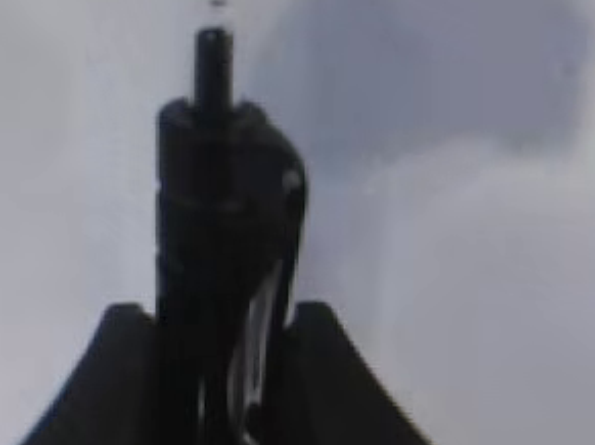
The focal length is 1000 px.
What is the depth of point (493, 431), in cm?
15.3
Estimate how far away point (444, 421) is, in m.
0.153
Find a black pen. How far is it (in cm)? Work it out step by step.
Pixel: (221, 192)
Edge pixels: (157, 337), (281, 338)
Span in pixels = sqrt((281 - 157)**2 + (338 - 337)**2) = 124 px
Actual span ~ 1.3 cm
Depth = focal length * actual span / span in pixels = 1000 * 1.3 / 124 = 10.5 cm
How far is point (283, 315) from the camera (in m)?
0.109
